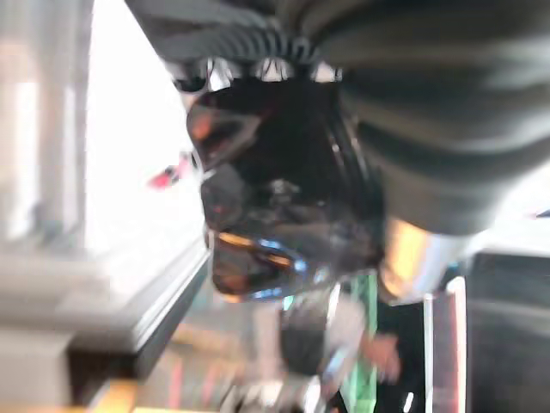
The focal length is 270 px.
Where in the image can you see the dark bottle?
(276, 188)

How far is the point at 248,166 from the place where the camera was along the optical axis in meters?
0.084

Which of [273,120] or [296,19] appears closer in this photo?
[296,19]

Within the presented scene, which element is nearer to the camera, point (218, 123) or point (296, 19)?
point (296, 19)

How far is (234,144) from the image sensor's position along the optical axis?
0.085 metres

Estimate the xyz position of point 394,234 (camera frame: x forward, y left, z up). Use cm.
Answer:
(7.9, -3.3, -0.4)

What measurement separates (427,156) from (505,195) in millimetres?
19

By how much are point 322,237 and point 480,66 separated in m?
0.053

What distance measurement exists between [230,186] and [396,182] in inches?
1.92

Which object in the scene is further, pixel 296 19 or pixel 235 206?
pixel 235 206

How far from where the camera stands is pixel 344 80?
6.0 cm

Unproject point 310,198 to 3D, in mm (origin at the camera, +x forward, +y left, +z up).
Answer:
(82, -9, 7)

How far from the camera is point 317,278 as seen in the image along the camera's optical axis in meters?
0.086

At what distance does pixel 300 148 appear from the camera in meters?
0.081

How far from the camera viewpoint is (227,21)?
0.218 ft

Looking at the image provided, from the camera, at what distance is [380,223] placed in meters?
0.081

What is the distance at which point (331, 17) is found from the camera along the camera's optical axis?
0.052 metres

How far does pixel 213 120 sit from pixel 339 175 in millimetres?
44
